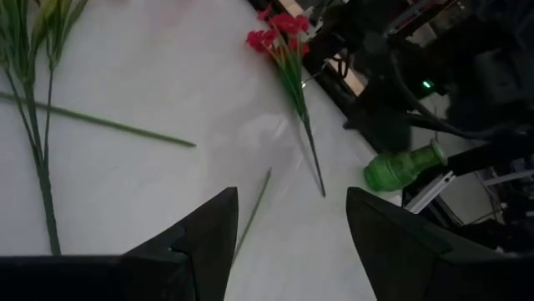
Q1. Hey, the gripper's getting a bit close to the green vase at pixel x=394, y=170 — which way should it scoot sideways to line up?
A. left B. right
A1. B

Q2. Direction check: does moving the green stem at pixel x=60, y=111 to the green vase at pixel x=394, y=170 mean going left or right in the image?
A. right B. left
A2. A

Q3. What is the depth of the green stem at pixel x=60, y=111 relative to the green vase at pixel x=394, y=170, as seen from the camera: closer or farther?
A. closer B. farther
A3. A

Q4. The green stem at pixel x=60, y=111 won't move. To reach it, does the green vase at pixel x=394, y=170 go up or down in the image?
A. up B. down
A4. A

